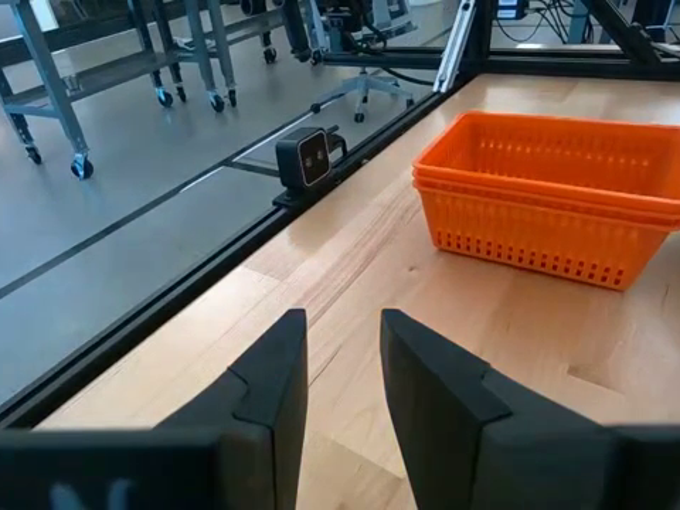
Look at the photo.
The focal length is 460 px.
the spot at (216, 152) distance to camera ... 2.653 meters
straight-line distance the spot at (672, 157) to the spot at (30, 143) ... 3.411 meters
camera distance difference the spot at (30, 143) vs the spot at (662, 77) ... 2.191 meters
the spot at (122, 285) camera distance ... 1.645 meters
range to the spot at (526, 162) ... 0.374 meters
